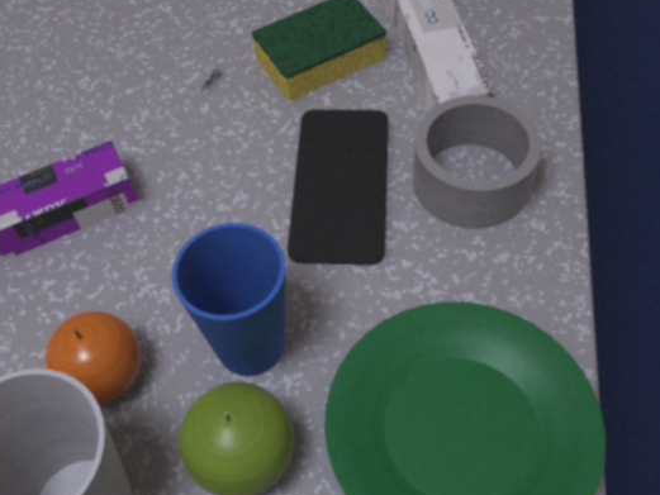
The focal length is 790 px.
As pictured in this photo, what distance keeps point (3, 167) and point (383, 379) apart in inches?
14.77

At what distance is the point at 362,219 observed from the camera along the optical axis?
0.61 m

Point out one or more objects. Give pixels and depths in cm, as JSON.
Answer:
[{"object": "phone", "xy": [340, 189], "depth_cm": 62.7}, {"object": "cup", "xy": [234, 285], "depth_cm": 54.3}, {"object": "box", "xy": [5, 220], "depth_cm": 59.1}]

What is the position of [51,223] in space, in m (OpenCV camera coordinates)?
(-0.215, -0.019, 0.607)

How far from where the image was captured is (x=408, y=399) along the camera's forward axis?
1.744ft

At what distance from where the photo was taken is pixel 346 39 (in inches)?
26.99

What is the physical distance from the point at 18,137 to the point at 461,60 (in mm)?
387

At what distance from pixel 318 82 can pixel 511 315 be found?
0.27 m

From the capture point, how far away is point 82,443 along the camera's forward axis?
50.0cm

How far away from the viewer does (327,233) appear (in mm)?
604

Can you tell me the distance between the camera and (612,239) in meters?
1.33

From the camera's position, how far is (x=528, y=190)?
1.980ft

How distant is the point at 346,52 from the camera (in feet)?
2.24

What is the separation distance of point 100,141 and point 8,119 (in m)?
0.09

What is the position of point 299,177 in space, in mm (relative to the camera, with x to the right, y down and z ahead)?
(-24, -56, 636)
